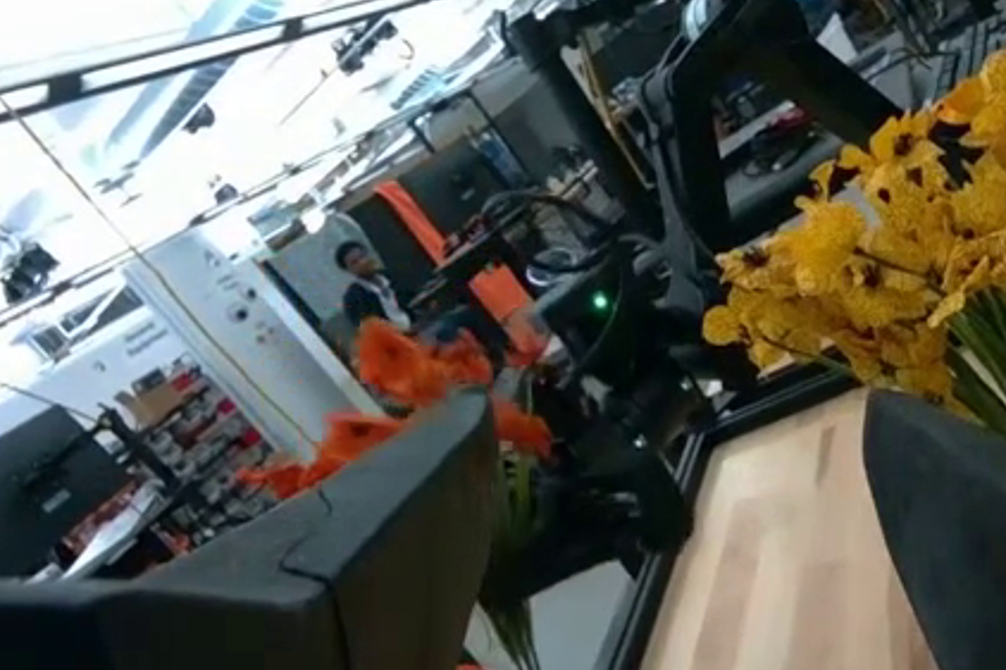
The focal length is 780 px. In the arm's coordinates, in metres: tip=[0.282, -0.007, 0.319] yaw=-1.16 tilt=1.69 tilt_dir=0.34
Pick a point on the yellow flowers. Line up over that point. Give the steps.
Yellow flowers: at (990, 184)
Going straight down, the gripper lands: below the picture
Error right in the picture ≈ 0.101 m
Error up in the picture ≈ 0.140 m
Picture right, in the arm's axes = (cos(yaw), sin(yaw)) = (cos(-1.16), sin(-1.16)) = (0.399, -0.917)
Picture up, in the arm's axes = (-sin(yaw), cos(yaw)) = (0.917, 0.399)
Move = error right × picture right + error up × picture up = 0.101 × (0.399, -0.917) + 0.140 × (0.917, 0.399) = (0.169, -0.037) m
Goal = tip + move = (0.282, -0.007) + (0.169, -0.037) = (0.451, -0.044) m
Distance to move = √(0.169² + (-0.037)²) = 0.173 m
Lined up to begin with (within 0.02 m)? 0.173 ≥ 0.02, so no
